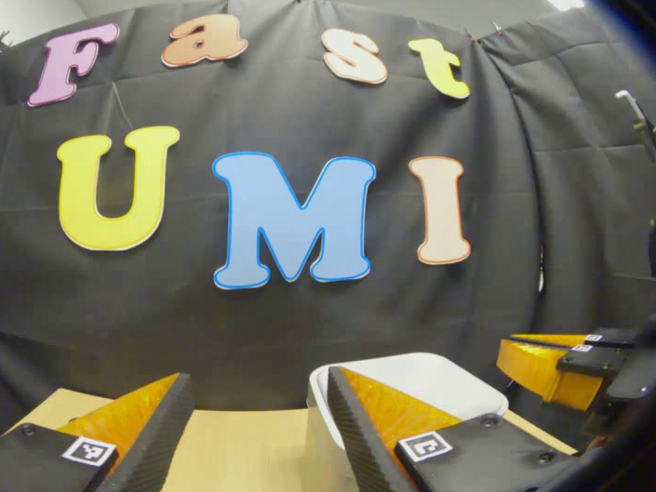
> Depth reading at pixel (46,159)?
37.0 centimetres
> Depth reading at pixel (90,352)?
41.9 centimetres
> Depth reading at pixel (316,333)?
53.5 centimetres
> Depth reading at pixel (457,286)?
57.7 centimetres
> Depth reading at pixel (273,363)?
52.1 centimetres
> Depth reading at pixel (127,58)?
40.3 centimetres
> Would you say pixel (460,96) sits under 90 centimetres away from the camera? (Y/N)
Y
